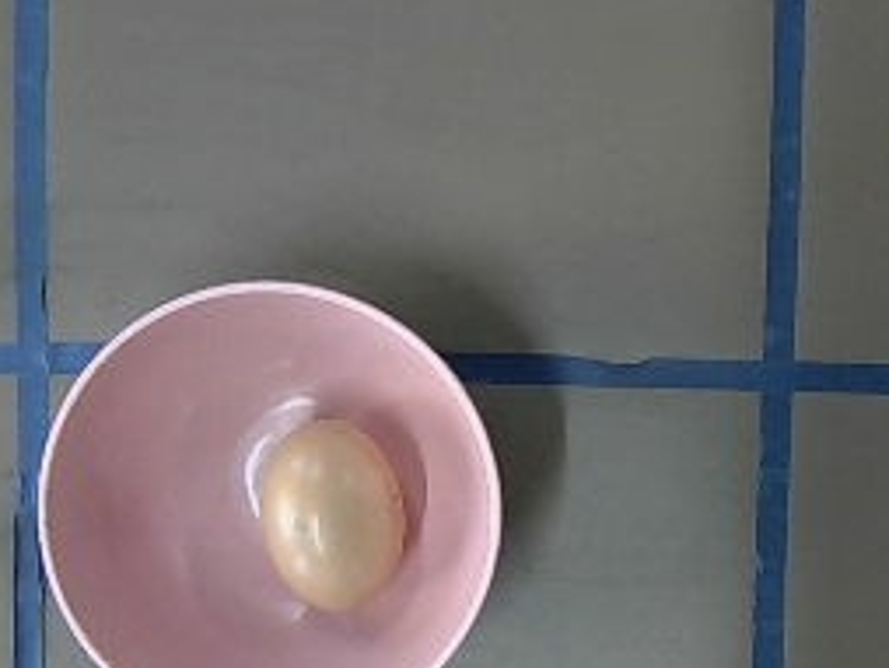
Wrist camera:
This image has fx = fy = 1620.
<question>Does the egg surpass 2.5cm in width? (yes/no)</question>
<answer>Yes.</answer>
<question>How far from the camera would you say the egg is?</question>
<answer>Its depth is about 50.4cm.</answer>
